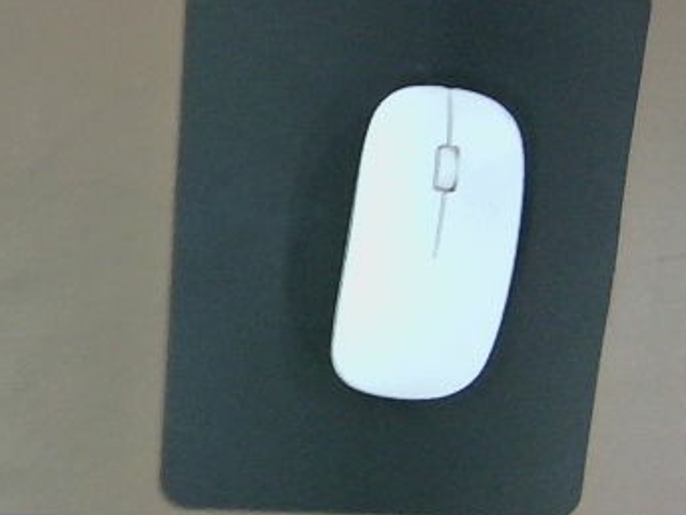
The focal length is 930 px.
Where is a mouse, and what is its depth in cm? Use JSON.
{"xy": [437, 212], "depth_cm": 30.7}
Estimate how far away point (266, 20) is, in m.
0.315
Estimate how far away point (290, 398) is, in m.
0.341
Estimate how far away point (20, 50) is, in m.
0.313
